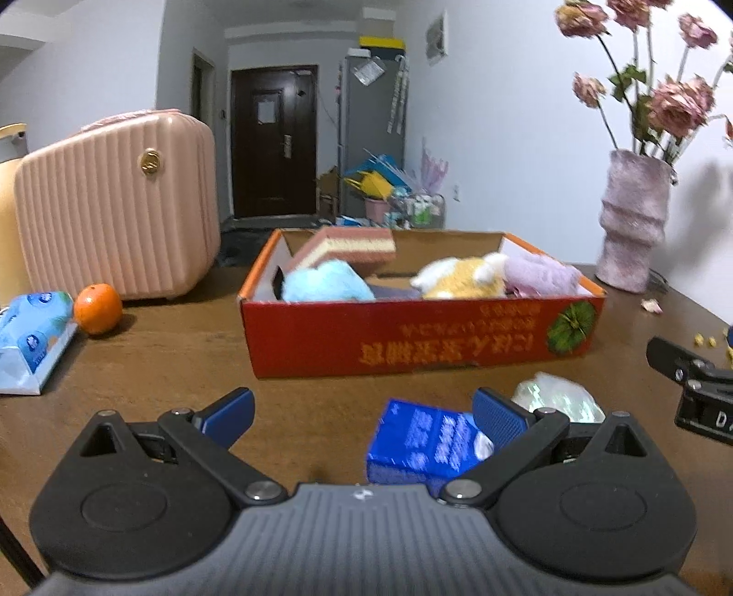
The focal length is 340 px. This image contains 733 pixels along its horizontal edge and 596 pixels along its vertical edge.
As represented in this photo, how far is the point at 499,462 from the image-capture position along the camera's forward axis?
0.230 ft

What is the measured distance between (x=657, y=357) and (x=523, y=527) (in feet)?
0.564

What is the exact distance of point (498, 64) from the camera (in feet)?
3.718

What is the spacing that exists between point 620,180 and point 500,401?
0.547 m

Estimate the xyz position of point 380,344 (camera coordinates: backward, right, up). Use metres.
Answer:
(-0.262, 0.012, -0.029)

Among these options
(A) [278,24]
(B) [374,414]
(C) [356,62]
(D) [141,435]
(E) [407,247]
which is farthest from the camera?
(A) [278,24]

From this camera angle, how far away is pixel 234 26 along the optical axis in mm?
3055

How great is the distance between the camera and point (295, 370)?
0.877ft

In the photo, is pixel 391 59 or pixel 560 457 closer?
pixel 560 457

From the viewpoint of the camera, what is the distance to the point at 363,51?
233.9cm

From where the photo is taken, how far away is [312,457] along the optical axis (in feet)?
0.655

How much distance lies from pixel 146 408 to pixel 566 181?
115.6 centimetres

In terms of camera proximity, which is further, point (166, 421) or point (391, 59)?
point (391, 59)

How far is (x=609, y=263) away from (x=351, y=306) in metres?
0.516

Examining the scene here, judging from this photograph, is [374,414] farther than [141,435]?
Yes

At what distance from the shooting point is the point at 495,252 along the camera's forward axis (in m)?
0.481

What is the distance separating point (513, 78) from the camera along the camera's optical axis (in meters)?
1.058

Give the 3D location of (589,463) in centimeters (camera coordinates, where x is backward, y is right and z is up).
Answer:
(-6.0, 5.1, -3.6)

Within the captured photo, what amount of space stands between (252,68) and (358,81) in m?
2.231

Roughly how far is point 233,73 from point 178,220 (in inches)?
184.31

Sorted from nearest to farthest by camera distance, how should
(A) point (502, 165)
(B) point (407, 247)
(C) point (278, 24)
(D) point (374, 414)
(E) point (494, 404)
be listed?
(E) point (494, 404) < (D) point (374, 414) < (B) point (407, 247) < (A) point (502, 165) < (C) point (278, 24)

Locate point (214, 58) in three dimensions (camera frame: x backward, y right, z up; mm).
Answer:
(-2949, -1765, 2897)

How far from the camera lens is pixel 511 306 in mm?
259
